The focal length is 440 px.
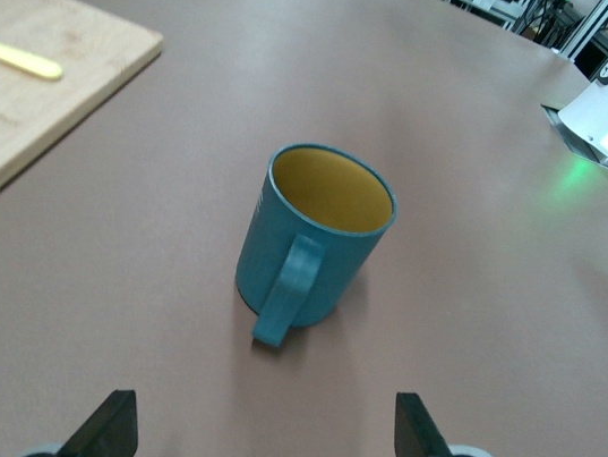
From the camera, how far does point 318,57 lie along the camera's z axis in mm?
653

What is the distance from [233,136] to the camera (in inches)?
16.88

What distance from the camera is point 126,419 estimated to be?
139mm

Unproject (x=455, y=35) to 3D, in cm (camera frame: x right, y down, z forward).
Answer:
(35.9, -45.6, 104.8)

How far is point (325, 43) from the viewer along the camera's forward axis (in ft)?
2.306

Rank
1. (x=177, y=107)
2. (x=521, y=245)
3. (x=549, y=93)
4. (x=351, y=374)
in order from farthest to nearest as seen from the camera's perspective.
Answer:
(x=549, y=93)
(x=521, y=245)
(x=177, y=107)
(x=351, y=374)

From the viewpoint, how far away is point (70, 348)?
0.762ft

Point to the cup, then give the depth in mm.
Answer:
(315, 242), 234 mm

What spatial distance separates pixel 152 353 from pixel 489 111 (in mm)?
696

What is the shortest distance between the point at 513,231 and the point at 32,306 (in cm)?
45.4

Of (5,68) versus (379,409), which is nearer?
(379,409)

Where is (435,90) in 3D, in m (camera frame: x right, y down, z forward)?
(0.216, -0.228, 0.728)

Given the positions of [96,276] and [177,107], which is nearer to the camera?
[96,276]

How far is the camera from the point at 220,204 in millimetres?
352

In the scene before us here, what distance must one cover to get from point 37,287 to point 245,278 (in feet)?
0.398

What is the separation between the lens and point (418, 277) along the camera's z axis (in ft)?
1.223

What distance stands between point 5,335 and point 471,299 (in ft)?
1.104

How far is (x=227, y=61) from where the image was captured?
0.538 meters
